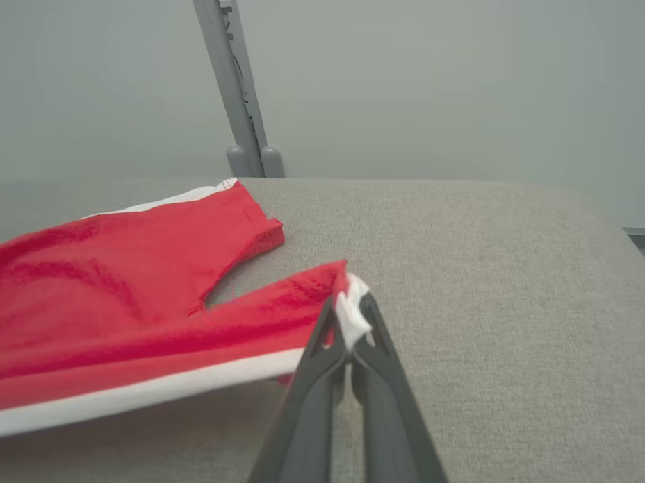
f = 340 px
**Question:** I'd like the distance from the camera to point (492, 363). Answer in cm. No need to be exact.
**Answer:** about 22cm

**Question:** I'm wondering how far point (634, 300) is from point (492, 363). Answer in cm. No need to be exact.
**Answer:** about 15cm

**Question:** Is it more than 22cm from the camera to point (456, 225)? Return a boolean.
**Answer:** true

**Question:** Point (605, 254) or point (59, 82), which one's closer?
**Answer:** point (605, 254)

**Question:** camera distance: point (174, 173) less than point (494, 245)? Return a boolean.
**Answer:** false

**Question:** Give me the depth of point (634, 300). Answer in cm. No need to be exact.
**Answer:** about 25cm

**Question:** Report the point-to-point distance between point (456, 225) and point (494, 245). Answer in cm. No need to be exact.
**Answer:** about 4cm

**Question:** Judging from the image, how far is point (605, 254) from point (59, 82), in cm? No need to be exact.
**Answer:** about 90cm

